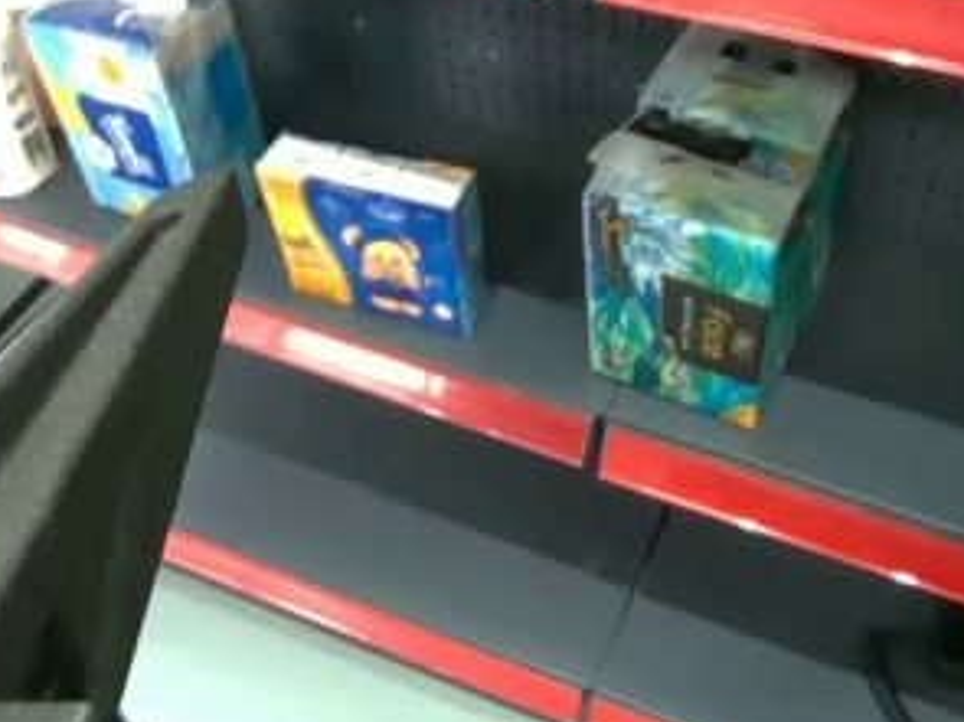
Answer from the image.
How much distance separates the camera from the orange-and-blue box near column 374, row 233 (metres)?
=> The depth is 0.754 m.
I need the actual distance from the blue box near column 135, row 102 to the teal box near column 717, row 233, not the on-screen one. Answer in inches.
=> The distance is about 17.5 in.
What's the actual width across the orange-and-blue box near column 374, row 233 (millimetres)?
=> My estimate is 158 mm.
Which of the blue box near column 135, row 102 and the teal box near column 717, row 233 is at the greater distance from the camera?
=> The blue box lies farther out.
